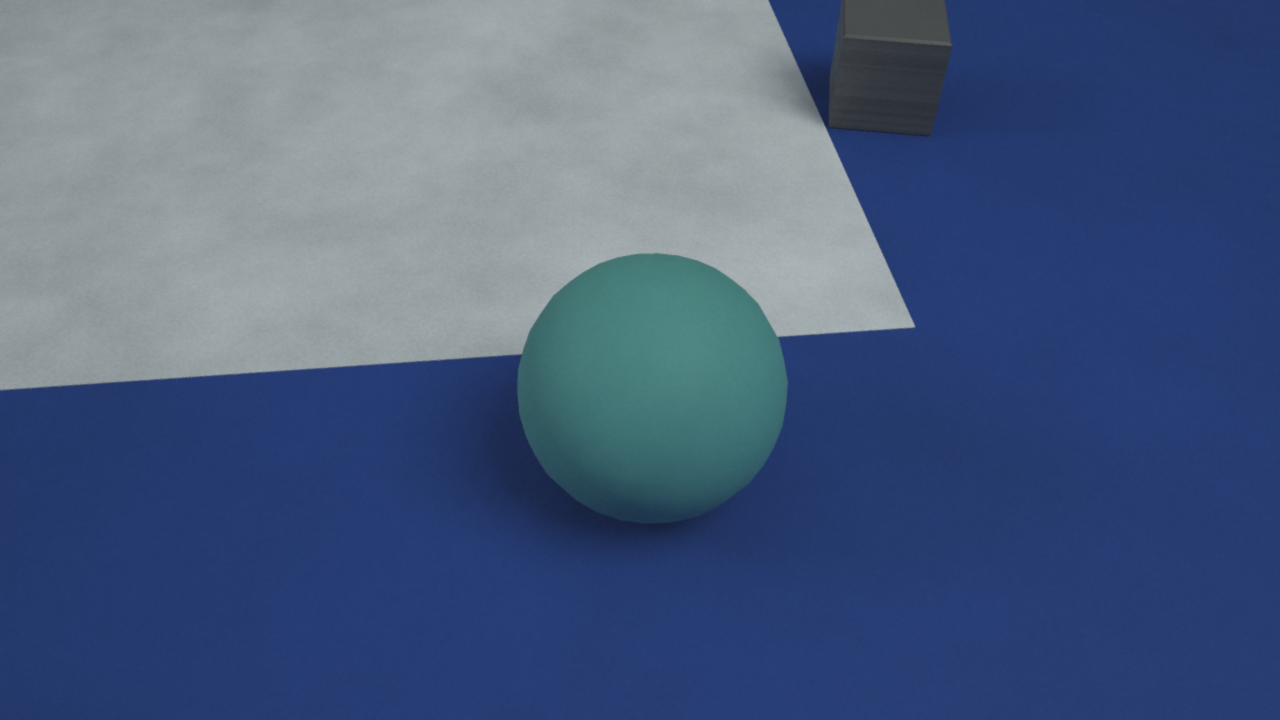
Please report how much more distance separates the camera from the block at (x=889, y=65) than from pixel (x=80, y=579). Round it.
Estimated 11 cm.
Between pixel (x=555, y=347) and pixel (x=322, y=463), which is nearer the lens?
That would be pixel (x=555, y=347).
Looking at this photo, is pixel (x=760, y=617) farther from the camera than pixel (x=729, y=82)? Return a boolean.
False
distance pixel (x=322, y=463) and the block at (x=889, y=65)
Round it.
They're about 21 cm apart.
